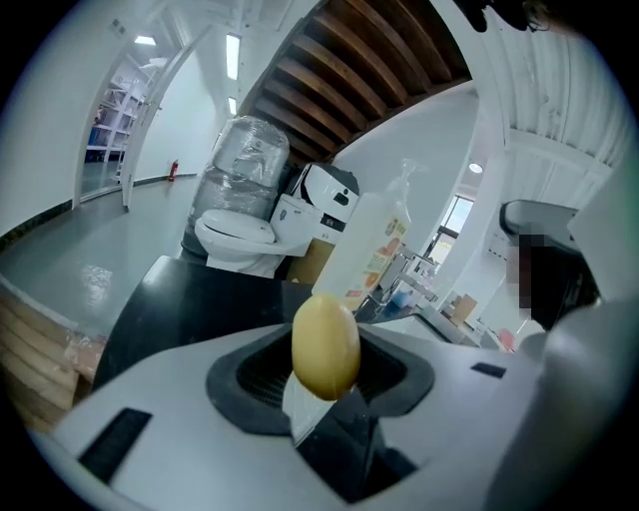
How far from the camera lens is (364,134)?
1.49 meters

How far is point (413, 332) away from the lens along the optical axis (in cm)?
39.3

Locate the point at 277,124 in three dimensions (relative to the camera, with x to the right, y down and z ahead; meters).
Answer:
(-0.537, -1.603, 1.501)

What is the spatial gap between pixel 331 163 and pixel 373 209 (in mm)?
2228

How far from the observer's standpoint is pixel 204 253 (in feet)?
2.80

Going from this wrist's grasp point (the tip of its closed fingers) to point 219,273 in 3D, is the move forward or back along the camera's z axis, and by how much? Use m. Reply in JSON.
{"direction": "forward", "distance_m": 0.092}

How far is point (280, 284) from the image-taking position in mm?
257

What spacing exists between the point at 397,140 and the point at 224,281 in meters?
1.81

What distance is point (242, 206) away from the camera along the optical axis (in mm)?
936

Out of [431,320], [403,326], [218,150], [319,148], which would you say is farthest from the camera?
[319,148]

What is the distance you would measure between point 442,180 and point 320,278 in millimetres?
1230

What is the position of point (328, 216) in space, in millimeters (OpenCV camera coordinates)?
(74, -311, 1253)

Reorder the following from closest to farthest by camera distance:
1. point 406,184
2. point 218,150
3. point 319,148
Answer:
point 406,184
point 218,150
point 319,148

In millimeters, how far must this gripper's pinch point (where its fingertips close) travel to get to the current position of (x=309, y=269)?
849

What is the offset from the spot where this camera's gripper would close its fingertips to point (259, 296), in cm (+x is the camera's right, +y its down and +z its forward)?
(-9.8, 1.2, 9.8)

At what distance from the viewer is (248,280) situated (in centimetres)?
22.3

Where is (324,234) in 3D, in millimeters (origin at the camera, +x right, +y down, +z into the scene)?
(41, -161, 1286)

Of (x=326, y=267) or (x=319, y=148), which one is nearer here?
(x=326, y=267)

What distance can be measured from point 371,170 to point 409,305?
1.43 meters

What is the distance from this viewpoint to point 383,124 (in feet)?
4.51

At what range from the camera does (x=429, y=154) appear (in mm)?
951

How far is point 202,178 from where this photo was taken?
0.77 m

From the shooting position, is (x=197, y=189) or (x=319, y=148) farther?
(x=319, y=148)

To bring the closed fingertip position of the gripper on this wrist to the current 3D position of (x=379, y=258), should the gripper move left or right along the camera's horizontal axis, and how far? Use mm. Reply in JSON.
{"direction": "right", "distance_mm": 91}

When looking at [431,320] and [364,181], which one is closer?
[431,320]

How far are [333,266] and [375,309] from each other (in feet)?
0.65

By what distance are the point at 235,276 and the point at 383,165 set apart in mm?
1613
